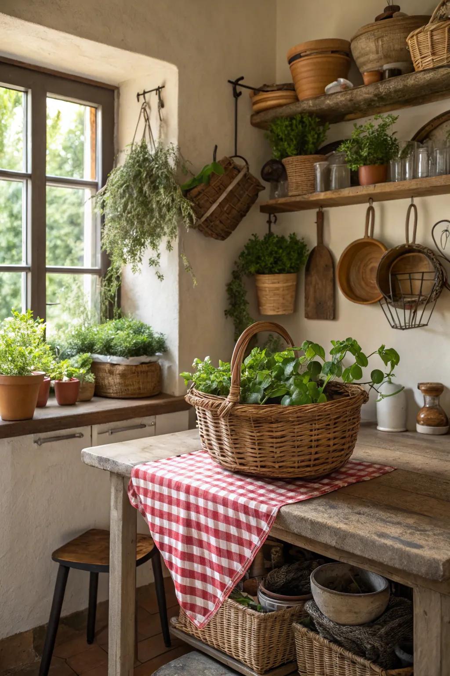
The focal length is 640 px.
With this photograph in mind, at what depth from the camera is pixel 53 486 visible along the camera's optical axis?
2.45 meters

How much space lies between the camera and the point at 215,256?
2.98 m

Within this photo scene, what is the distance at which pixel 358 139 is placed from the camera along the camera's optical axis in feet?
8.45

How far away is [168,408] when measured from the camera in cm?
276

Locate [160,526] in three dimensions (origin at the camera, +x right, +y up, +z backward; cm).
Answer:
(-17, -51, -172)

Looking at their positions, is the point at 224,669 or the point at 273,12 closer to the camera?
the point at 224,669

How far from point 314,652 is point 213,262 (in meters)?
1.70

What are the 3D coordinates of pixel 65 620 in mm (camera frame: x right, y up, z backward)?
(-630, -1116, -2516)

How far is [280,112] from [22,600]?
2298 millimetres

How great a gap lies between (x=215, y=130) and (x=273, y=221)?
21.1 inches

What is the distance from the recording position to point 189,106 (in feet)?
9.25

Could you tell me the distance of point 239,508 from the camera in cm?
151

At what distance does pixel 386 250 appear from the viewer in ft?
8.66

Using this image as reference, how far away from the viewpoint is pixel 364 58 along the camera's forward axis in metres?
2.58

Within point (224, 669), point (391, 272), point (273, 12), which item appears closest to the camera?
point (224, 669)

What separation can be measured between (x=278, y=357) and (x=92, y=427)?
1083mm

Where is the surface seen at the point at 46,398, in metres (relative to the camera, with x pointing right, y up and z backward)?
(-0.73, -0.24, -2.60)

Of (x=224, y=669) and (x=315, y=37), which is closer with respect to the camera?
(x=224, y=669)

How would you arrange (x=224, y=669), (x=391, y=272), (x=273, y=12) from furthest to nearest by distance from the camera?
(x=273, y=12) > (x=391, y=272) > (x=224, y=669)

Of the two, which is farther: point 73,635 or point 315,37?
point 315,37

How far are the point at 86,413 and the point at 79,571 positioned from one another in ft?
2.10

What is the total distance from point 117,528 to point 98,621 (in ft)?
2.94

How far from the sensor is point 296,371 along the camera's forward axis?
1679 millimetres
